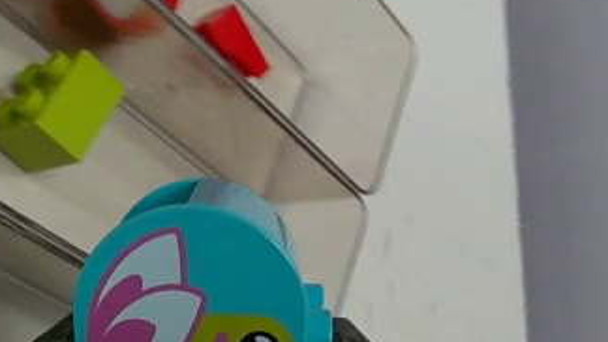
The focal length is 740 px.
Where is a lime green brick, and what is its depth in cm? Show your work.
Position in the image: (68, 96)
Edge pixels: (16, 163), (94, 57)
Size in pixels = √((94 − 16)² + (163 − 57)²) = 132 px
Physical size ≈ 4.4 cm
Depth = focal length × physical size ÷ size in pixels = 740 × 4.4 ÷ 132 = 24.7 cm
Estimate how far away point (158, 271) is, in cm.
12.3
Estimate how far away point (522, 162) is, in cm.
57.5
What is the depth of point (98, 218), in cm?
27.5
